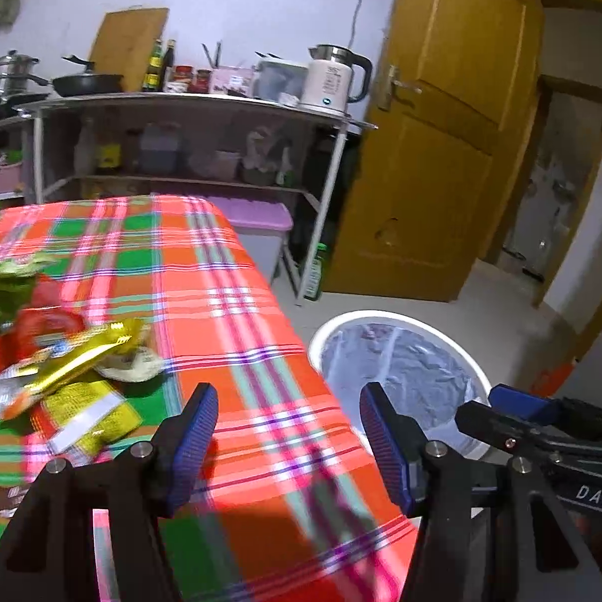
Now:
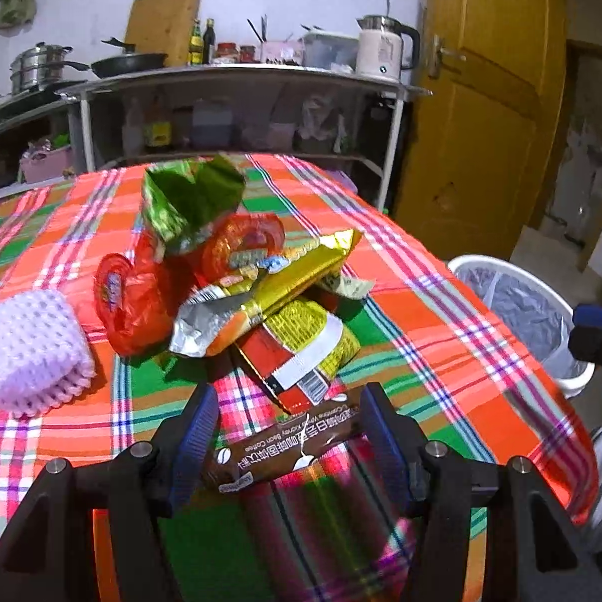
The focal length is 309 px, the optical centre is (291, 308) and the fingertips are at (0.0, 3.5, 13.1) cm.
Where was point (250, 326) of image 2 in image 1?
[32, 402]
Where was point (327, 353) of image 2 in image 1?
[83, 432]
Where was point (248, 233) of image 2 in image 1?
[42, 322]
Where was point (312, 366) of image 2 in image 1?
[72, 441]
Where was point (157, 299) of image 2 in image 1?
out of view
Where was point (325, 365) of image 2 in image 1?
[82, 442]
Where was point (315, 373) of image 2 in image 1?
[75, 447]
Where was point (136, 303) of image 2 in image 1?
out of view
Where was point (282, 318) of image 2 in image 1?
[57, 397]
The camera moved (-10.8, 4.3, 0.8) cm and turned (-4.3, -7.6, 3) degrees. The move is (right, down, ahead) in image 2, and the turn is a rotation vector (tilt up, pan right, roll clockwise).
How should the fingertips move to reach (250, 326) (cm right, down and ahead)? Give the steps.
Same point in image 1: (32, 402)
Lens distortion: too large to triangulate
Depth ≈ 13.7 cm
Right of the camera = (x − centre x) × depth / focal length = (250 − 291) × 13.7 / 309 = -1.8 cm
Down from the camera = (y − centre y) × depth / focal length = (326 − 308) × 13.7 / 309 = 0.8 cm
Offset = (right, down, depth) − fingertips = (-1.8, 0.8, 13.7) − (0.0, 3.5, 13.1) = (-1.8, -2.7, 0.6) cm
If I closed now, would that point be between the fingertips? no
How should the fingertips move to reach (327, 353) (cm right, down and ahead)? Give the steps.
Same point in image 1: (83, 432)
Lens distortion: too large to triangulate
Depth ≈ 14.0 cm
Right of the camera = (x − centre x) × depth / focal length = (327 − 291) × 14.0 / 309 = 1.6 cm
Down from the camera = (y − centre y) × depth / focal length = (353 − 308) × 14.0 / 309 = 2.0 cm
Offset = (right, down, depth) − fingertips = (1.6, 2.0, 14.0) − (0.0, 3.5, 13.1) = (1.6, -1.5, 0.9) cm
If I closed now, would that point be between the fingertips? maybe
